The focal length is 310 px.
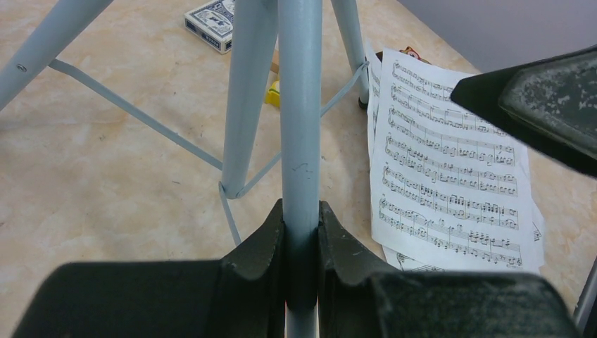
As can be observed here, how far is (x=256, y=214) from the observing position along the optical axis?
29.2cm

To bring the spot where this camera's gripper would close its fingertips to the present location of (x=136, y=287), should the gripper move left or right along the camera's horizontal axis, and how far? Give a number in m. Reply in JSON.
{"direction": "left", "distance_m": 0.018}

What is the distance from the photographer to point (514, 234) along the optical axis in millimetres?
341

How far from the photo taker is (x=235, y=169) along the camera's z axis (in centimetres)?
21.4

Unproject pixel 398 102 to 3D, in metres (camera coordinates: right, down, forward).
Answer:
(0.124, -0.088, 0.399)

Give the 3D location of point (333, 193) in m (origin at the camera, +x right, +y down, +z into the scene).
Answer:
(0.032, 0.027, 0.326)

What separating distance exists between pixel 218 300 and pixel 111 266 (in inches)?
0.50

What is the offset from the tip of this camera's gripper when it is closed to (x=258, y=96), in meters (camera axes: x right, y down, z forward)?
(-0.023, -0.056, 0.007)

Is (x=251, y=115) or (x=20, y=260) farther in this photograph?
(x=20, y=260)

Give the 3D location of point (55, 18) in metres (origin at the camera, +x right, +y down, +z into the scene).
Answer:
(-0.113, -0.069, 0.137)

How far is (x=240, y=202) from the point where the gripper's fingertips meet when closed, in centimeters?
15.8

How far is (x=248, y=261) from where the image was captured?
0.255ft

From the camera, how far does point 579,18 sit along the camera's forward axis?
448 mm

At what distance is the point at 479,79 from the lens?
15.3 cm

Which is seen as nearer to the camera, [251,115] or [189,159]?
[251,115]

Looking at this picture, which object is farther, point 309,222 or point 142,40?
point 142,40

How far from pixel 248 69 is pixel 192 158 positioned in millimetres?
190

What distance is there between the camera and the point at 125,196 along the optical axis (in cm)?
26.8

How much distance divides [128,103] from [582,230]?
577mm

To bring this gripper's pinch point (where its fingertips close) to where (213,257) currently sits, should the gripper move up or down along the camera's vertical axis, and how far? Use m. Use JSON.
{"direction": "down", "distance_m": 0.057}

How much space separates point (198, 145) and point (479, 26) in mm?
539

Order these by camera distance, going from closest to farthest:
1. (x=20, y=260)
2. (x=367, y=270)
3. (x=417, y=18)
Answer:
(x=367, y=270) → (x=20, y=260) → (x=417, y=18)

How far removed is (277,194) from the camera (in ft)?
1.011

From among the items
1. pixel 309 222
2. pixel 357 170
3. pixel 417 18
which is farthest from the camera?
pixel 417 18

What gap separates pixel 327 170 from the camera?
339mm

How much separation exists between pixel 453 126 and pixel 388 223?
17.9 cm

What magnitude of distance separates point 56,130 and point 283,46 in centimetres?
29.6
